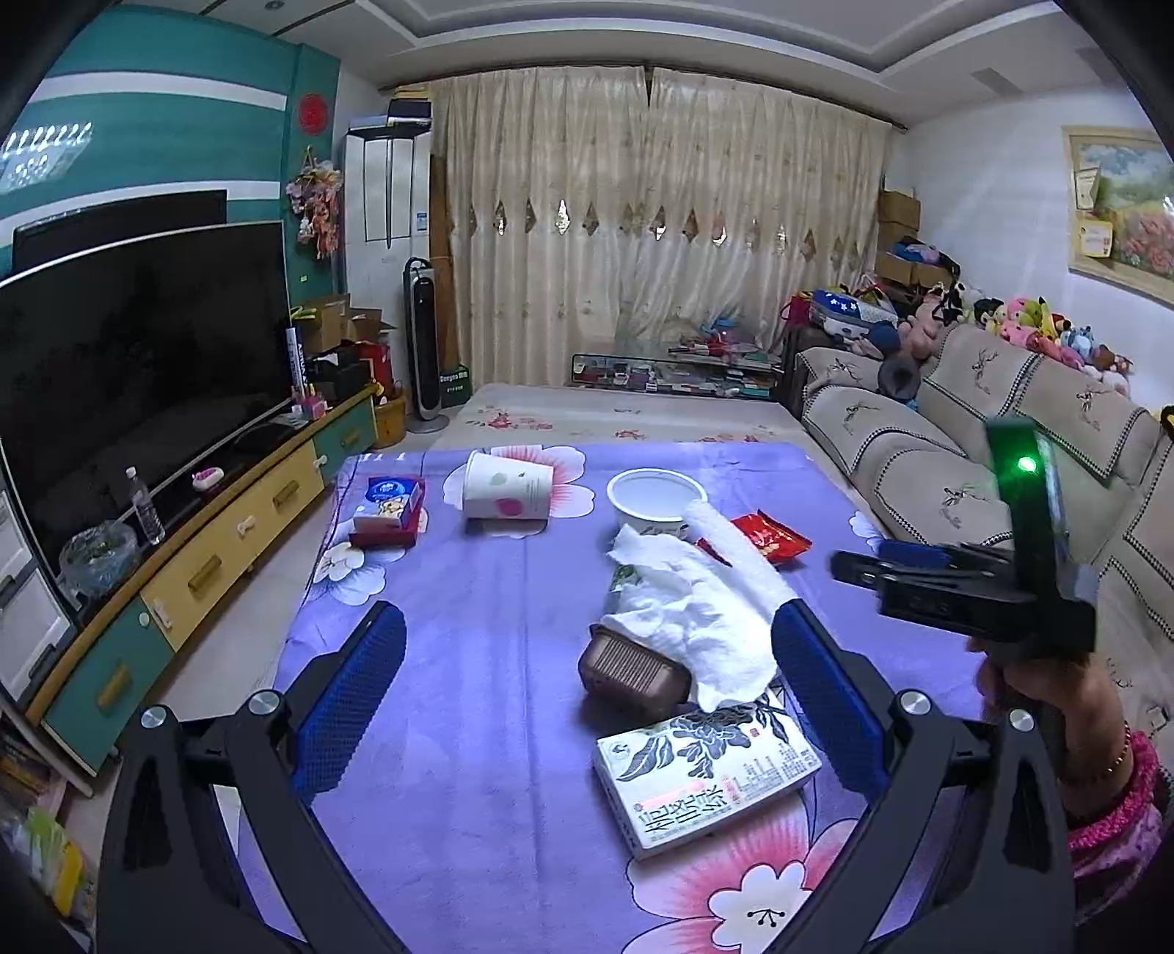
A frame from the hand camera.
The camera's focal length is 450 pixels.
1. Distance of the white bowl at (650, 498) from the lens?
465 millimetres
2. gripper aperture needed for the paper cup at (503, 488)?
63 millimetres
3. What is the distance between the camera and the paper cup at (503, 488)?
447 millimetres
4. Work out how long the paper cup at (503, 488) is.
89 millimetres
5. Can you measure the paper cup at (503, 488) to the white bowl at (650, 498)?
150 millimetres
